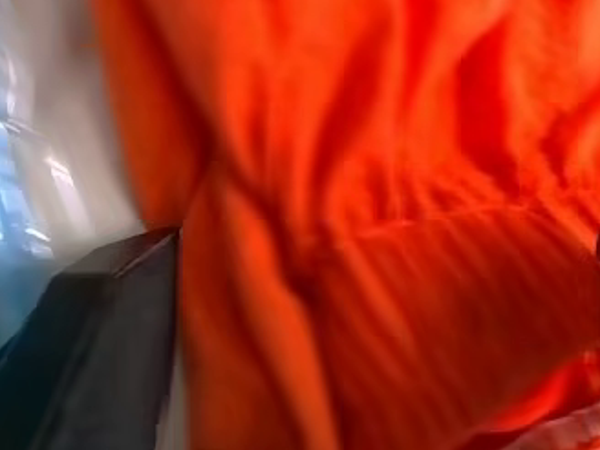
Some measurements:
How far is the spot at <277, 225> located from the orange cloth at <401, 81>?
2.6 centimetres

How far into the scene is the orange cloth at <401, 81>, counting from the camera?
9.7 centimetres

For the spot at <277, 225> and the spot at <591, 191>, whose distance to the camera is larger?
the spot at <591, 191>

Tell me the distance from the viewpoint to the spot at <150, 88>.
9.3 centimetres

